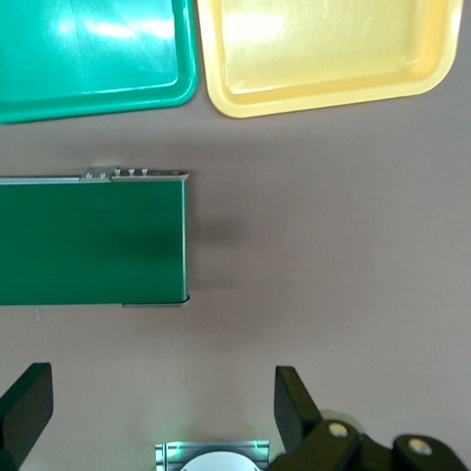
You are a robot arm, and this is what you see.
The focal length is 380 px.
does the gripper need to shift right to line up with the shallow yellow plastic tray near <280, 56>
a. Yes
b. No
a. Yes

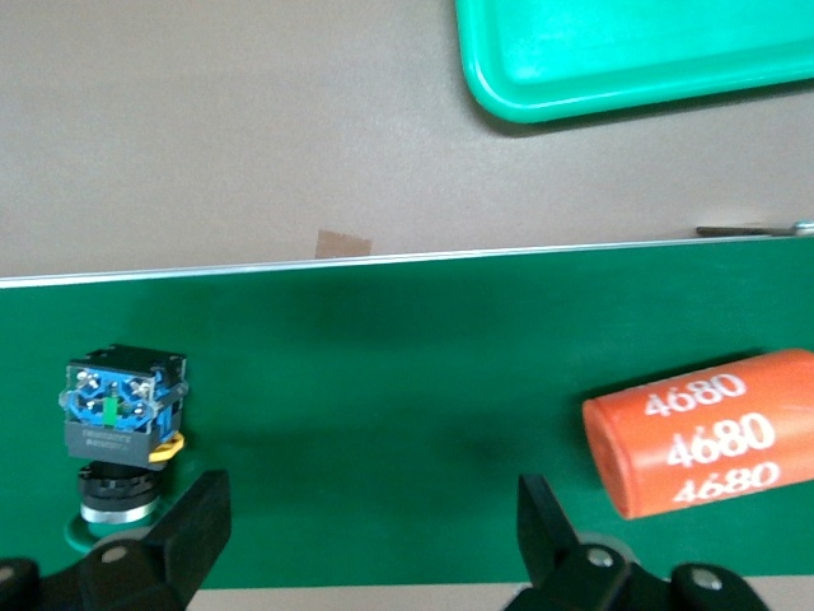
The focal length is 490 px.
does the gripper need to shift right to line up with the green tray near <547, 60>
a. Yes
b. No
a. Yes

